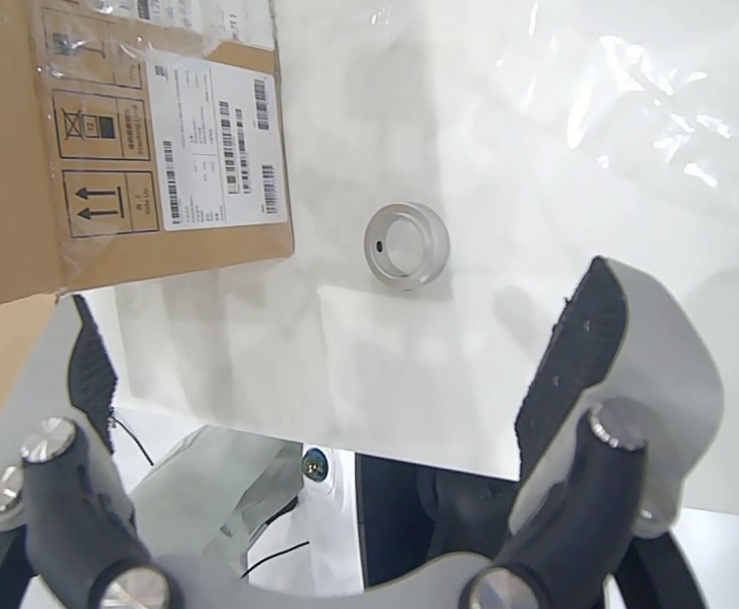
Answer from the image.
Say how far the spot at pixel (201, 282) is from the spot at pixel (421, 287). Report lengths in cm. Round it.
23 cm.

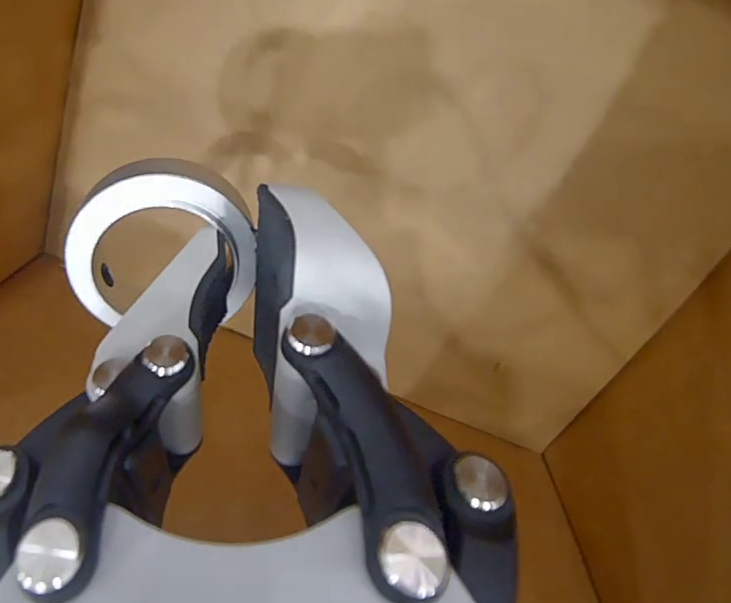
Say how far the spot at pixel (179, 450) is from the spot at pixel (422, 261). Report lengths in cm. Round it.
16 cm.

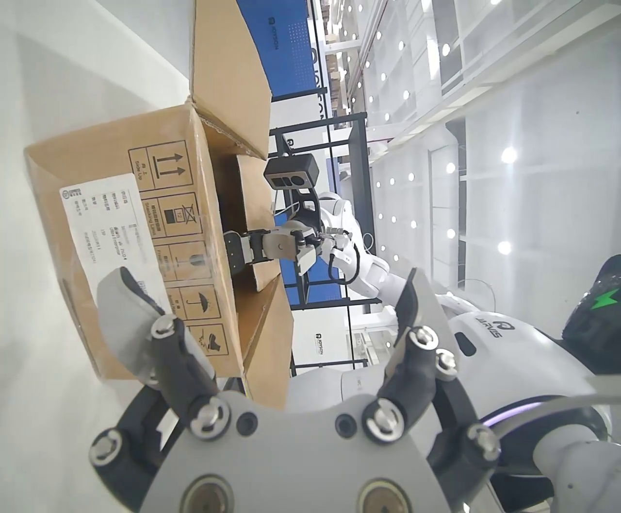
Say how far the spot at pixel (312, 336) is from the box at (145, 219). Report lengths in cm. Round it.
353 cm.

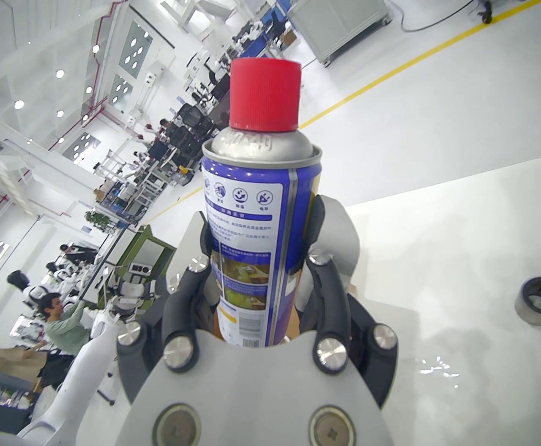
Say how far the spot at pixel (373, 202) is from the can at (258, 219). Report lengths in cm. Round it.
51 cm.

